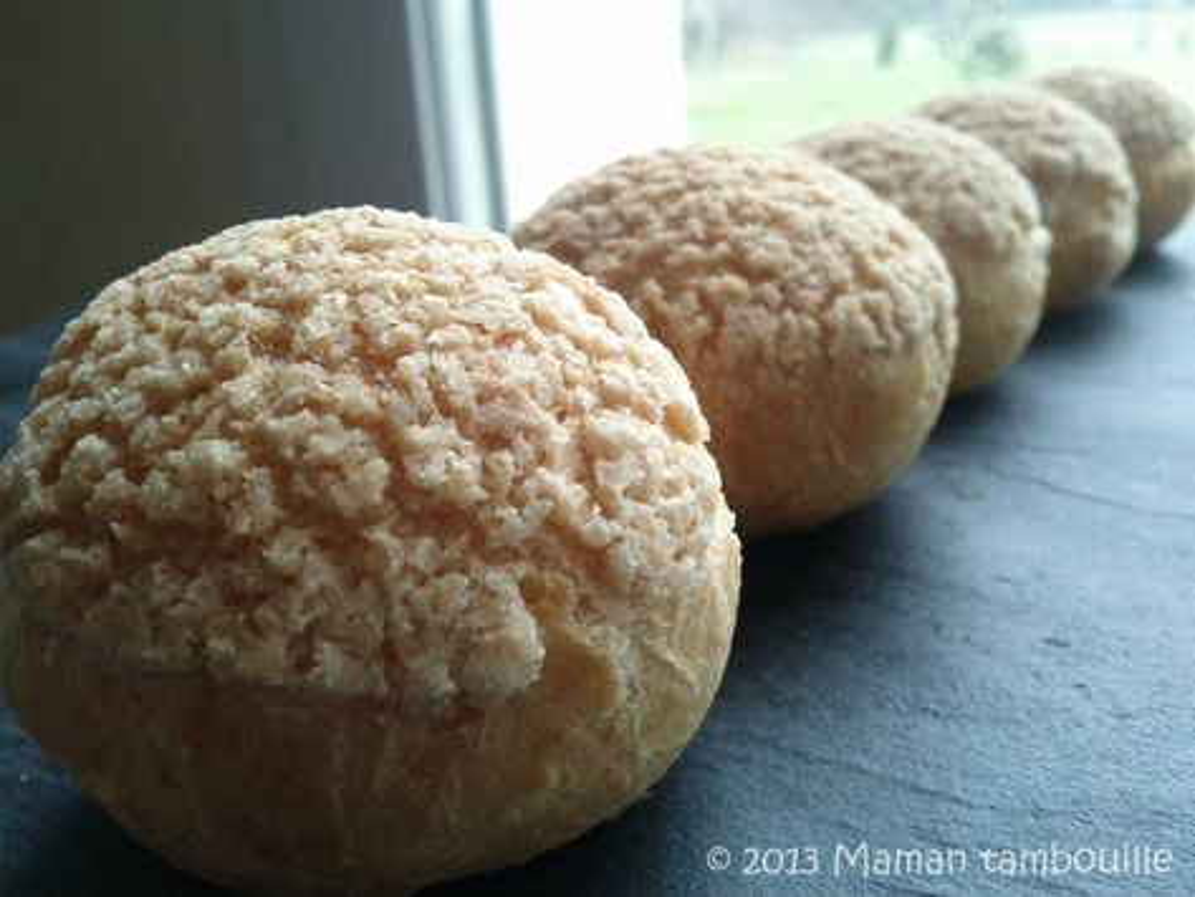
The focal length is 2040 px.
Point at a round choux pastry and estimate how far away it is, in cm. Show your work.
Location: (774, 314)
Edge pixels: (617, 162), (910, 456)
Span in the image = sqrt((910 - 617)**2 + (456 - 162)**2) = 415 px
Actual span ~ 5.0 cm
Distance from the camera = focal length * actual span / span in the image = 2040 * 5.0 / 415 = 24.6 cm
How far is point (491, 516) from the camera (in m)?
0.192
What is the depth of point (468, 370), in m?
0.198
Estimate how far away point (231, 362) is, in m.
0.197
